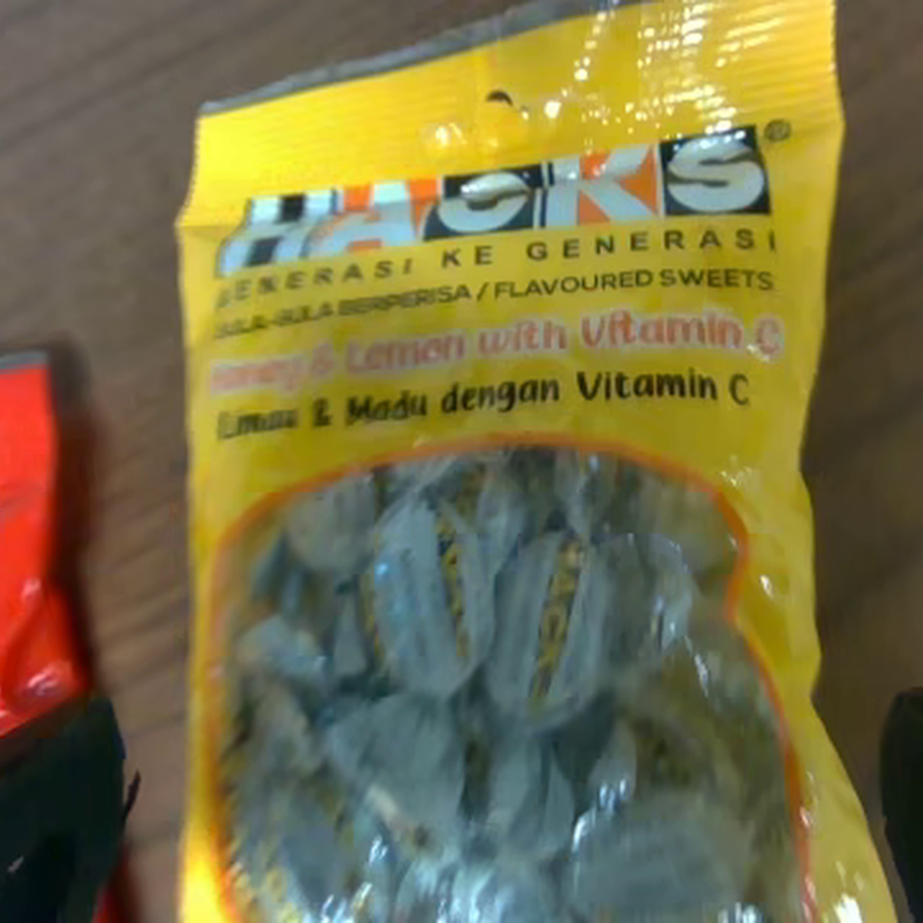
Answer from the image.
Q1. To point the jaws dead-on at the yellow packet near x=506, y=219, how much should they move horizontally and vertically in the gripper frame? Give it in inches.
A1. 0.1 inches right, then 2.0 inches up

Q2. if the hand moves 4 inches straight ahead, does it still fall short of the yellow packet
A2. no

